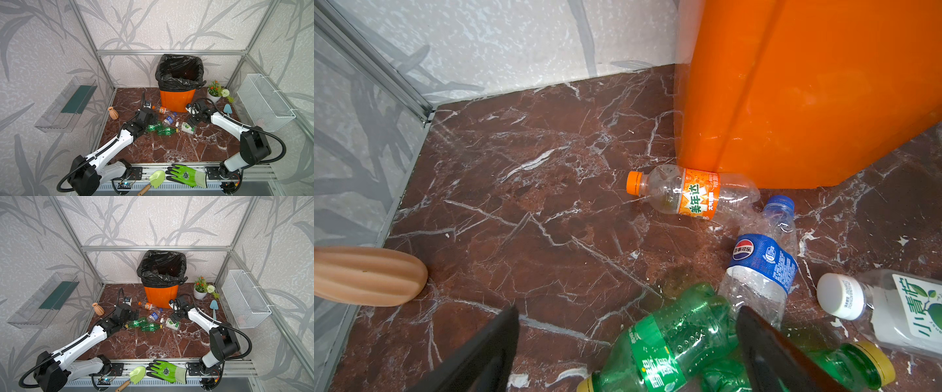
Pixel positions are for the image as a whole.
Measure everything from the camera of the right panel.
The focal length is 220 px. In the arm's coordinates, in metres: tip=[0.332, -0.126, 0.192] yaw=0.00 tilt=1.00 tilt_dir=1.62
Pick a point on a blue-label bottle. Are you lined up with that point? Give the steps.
Blue-label bottle: at (763, 258)
Going straight down, the gripper lands at: (635, 329)
Offset right in the image ~ 0.133 m
Offset up in the image ~ 0.059 m
Image right, in the arm's axes = (cos(yaw), sin(yaw)) = (cos(0.00), sin(0.00)) = (1.000, 0.000)
Image up, in the arm's axes = (-sin(yaw), cos(yaw)) = (0.000, 1.000)
Move = offset right * image right + offset up * image up = 0.133 * (1.000, 0.000) + 0.059 * (0.000, 1.000) = (0.133, 0.059) m
Goal = tip + move = (0.332, -0.126) + (0.133, 0.059) = (0.465, -0.067) m
Distance to move = sqrt(0.133**2 + 0.059**2) = 0.145 m
Lined up (within 0.02 m)? 0.145 >= 0.02, so no
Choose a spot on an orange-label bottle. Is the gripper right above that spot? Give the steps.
Orange-label bottle: at (690, 195)
Going straight down, the gripper lands at: (635, 329)
Offset right in the image ~ 0.069 m
Offset up in the image ~ 0.129 m
Image right, in the arm's axes = (cos(yaw), sin(yaw)) = (cos(0.00), sin(0.00)) = (1.000, 0.000)
Image up, in the arm's axes = (-sin(yaw), cos(yaw)) = (0.000, 1.000)
Move = offset right * image right + offset up * image up = 0.069 * (1.000, 0.000) + 0.129 * (0.000, 1.000) = (0.069, 0.129) m
Goal = tip + move = (0.332, -0.126) + (0.069, 0.129) = (0.401, 0.003) m
Distance to move = sqrt(0.069**2 + 0.129**2) = 0.146 m
Lined up (within 0.02 m)? 0.146 >= 0.02, so no
